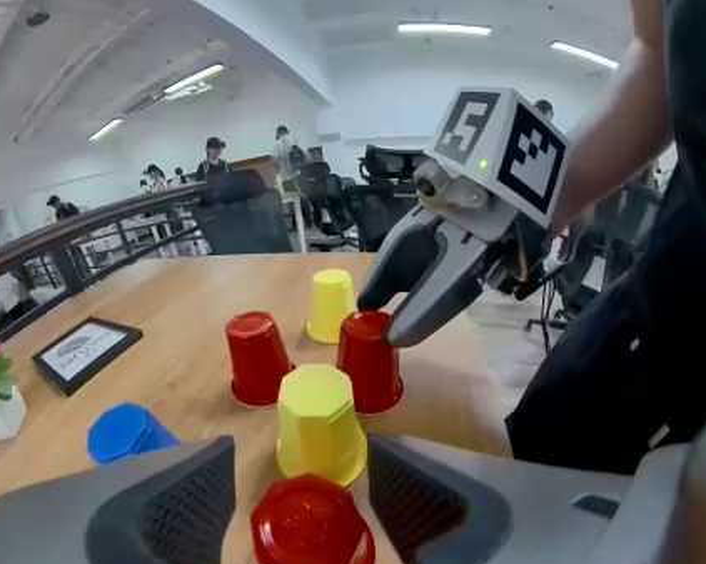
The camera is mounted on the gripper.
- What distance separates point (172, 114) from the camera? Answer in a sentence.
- The depth is 378 centimeters.
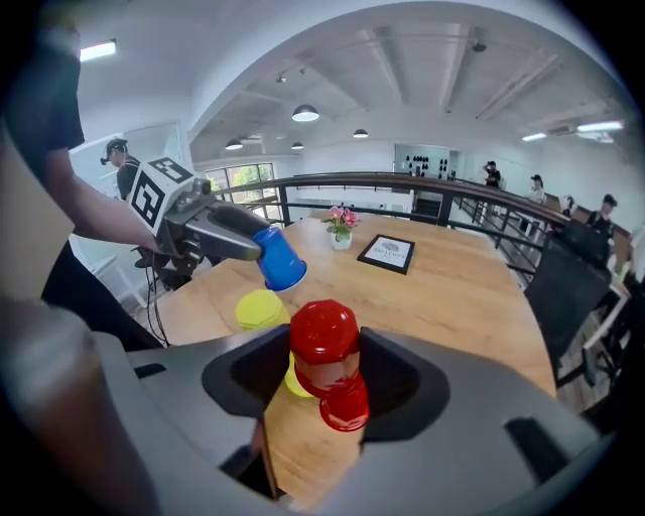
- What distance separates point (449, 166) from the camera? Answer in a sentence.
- The depth is 426 centimeters.
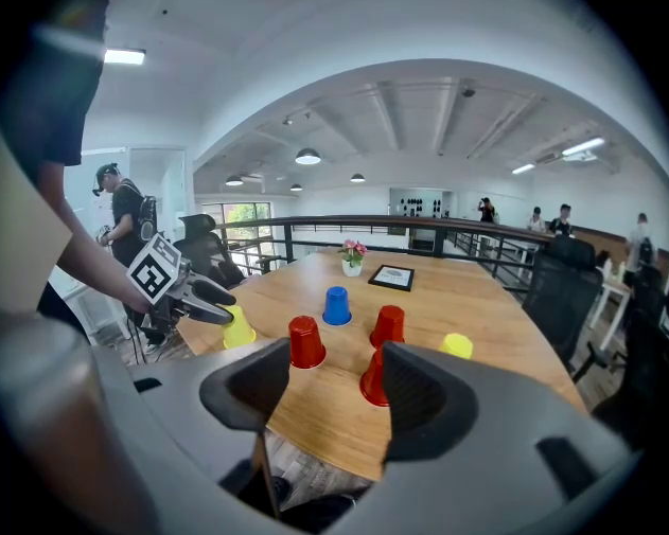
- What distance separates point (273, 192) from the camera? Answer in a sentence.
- The depth is 567 centimeters.
